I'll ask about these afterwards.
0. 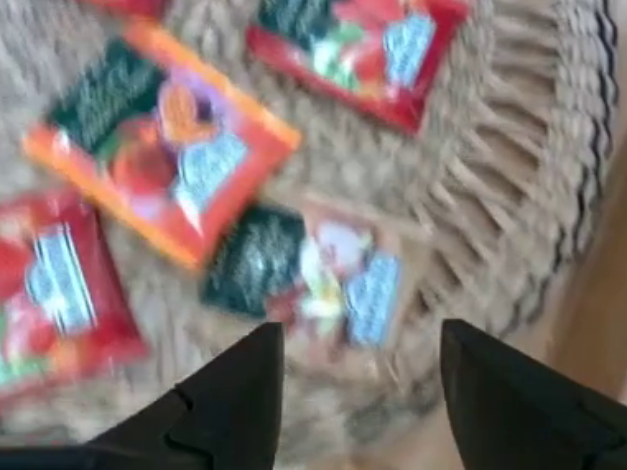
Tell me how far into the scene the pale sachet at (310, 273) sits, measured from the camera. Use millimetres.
188 mm
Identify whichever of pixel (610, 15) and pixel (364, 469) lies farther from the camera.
pixel (610, 15)
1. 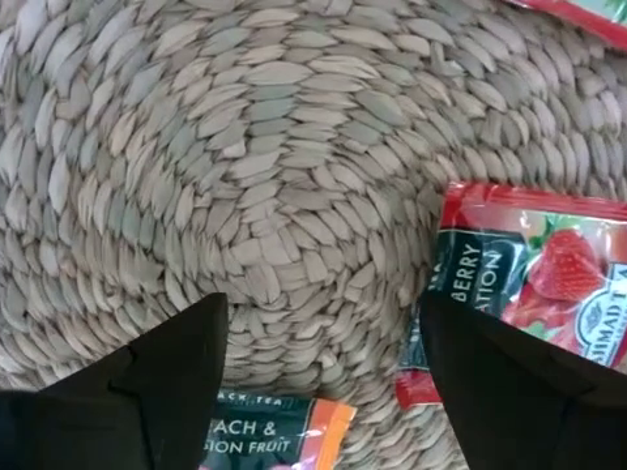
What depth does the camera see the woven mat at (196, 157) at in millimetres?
102 mm
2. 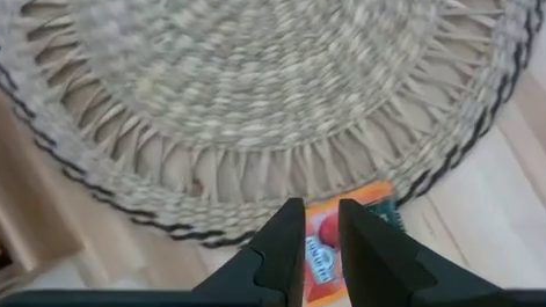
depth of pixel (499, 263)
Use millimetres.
231 mm
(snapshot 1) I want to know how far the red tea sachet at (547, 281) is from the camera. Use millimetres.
116 mm
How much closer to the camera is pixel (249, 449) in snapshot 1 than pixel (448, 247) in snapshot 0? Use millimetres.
88 mm
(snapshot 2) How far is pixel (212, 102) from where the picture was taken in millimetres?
245 mm
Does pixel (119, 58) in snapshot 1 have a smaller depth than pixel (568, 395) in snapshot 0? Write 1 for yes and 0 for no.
0
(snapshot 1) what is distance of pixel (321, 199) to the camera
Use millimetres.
110 mm
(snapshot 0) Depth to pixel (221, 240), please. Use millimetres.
188 mm
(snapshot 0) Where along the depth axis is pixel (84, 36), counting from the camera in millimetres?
197 mm
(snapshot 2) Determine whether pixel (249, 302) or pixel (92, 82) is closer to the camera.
pixel (249, 302)
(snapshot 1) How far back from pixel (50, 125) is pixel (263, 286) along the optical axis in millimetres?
20 mm
